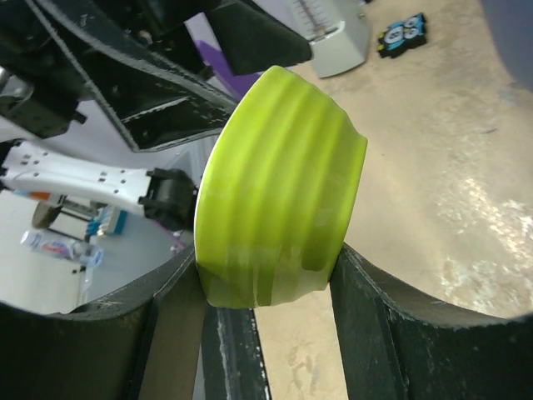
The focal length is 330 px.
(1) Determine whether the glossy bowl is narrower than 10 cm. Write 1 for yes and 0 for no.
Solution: 1
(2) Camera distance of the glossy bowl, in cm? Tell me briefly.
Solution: The camera is 10.4 cm from the glossy bowl.
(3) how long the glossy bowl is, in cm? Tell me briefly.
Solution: My estimate is 9.0 cm.
